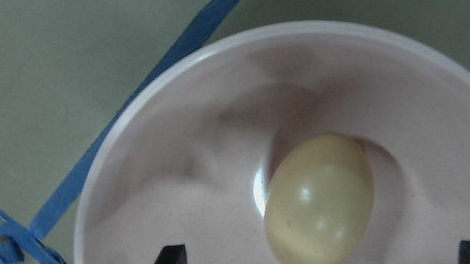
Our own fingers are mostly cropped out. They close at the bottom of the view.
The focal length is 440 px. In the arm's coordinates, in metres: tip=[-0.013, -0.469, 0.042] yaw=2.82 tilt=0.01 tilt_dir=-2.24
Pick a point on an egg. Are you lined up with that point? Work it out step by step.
Egg: pixel (318, 204)
Going straight down, the gripper lands at: (318, 252)
Gap right in the image: about 0.000 m
Gap up in the image: about 0.018 m
Image right, in the arm's axes = (cos(yaw), sin(yaw)) = (cos(2.82), sin(2.82)) = (-0.949, 0.316)
Image up, in the arm's axes = (-sin(yaw), cos(yaw)) = (-0.316, -0.949)
Move = gap right * image right + gap up * image up = 0.000 * (-0.949, 0.316) + 0.018 * (-0.316, -0.949) = (-0.006, -0.017) m
Goal = tip + move = (-0.013, -0.469) + (-0.006, -0.017) = (-0.019, -0.486) m
Length of the move = sqrt((-0.006)^2 + (-0.017)^2) = 0.018 m
Lined up (within 0.02 m)? 0.018 < 0.02, so yes
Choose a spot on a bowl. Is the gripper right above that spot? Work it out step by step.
Bowl: pixel (184, 163)
Going straight down, the gripper lands at: (318, 252)
Gap right in the image: about -0.051 m
Gap up in the image: about 0.030 m
Image right, in the arm's axes = (cos(yaw), sin(yaw)) = (cos(2.82), sin(2.82)) = (-0.949, 0.316)
Image up, in the arm's axes = (-sin(yaw), cos(yaw)) = (-0.316, -0.949)
Move = gap right * image right + gap up * image up = -0.051 * (-0.949, 0.316) + 0.030 * (-0.316, -0.949) = (0.039, -0.045) m
Goal = tip + move = (-0.013, -0.469) + (0.039, -0.045) = (0.026, -0.514) m
Length of the move = sqrt(0.039^2 + (-0.045)^2) = 0.060 m
Lined up (within 0.02 m)? 0.060 >= 0.02, so no
